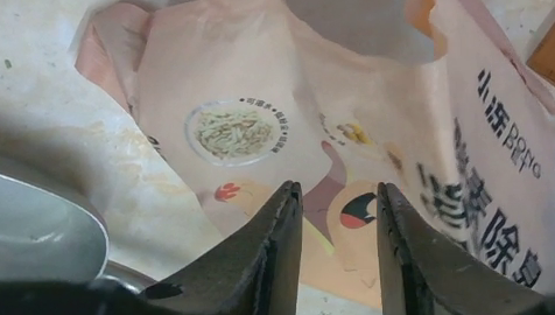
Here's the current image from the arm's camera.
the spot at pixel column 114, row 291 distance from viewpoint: 3.7 cm
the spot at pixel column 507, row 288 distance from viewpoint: 7.3 cm
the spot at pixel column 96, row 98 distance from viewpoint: 28.7 cm
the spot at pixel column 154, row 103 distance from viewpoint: 25.7 cm
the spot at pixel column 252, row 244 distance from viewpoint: 9.9 cm
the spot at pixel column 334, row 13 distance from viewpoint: 30.8 cm
